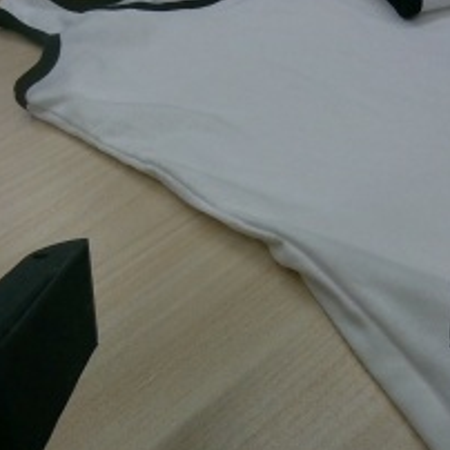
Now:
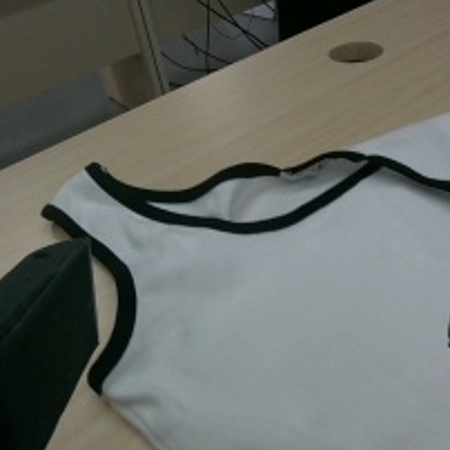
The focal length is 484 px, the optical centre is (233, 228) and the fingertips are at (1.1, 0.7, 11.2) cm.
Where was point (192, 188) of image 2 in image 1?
out of view
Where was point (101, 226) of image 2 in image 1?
[40, 20]
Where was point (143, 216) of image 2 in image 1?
[77, 10]
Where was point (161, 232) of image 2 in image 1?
[91, 14]
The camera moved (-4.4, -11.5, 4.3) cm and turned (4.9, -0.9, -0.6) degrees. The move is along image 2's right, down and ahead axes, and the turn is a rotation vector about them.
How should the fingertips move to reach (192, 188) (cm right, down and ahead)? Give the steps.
Same point in image 1: out of view, so can't triangulate
Depth: about 30.7 cm
Right of the camera = (x - centre x) * depth / focal length = (192 - 233) * 30.7 / 484 = -2.6 cm
Down from the camera = (y - centre y) * depth / focal length = (188 - 228) * 30.7 / 484 = -2.5 cm
Offset = (right, down, depth) - fingertips = (-2.6, -2.5, 30.7) - (1.1, 0.7, 11.2) = (-3.7, -3.2, 19.5) cm
Between the fingers? no
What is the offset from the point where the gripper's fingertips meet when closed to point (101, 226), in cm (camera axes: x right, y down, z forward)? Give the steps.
Same point in image 1: (40, 20)
Lens distortion: small
Corrected for the turn = (40, 20) rotated by (-4.9, 0.9, 0.6) degrees = (57, 67)
Shift in y = 67 - 226 = -159 px
Pixels from centre = 67 - 228 = -161 px
Depth = (focal length * move down - pixels from centre * move ahead) / shift = (484 * (-11.5) - (-161) * 4.3) / (-159) = (-5566 - (-692.3)) / (-159) = -4873.7 / (-159) = 30.7 cm
Right of the camera = (x - centre x) * depth / focal length = (101 - 233) * 30.7 / 484 = -8.4 cm
Down from the camera = (y - centre y) * depth / focal length = (226 - 228) * 30.7 / 484 = -0.1 cm
Offset = (right, down, depth) - fingertips = (-8.4, -0.1, 30.7) - (1.1, 0.7, 11.2) = (-9.5, -0.8, 19.5) cm
Between the fingers? no
